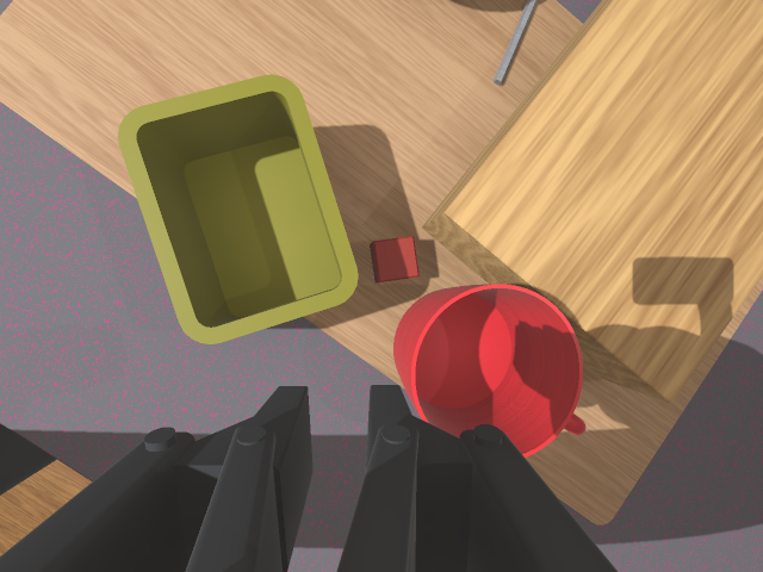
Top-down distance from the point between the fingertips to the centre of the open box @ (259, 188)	8.5 cm
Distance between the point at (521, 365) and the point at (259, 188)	20.8 cm
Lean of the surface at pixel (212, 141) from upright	0°
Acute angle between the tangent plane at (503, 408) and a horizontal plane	87°
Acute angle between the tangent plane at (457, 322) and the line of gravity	90°
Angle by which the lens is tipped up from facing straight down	7°
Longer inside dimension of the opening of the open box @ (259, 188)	10.4 cm
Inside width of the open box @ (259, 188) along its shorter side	7.5 cm
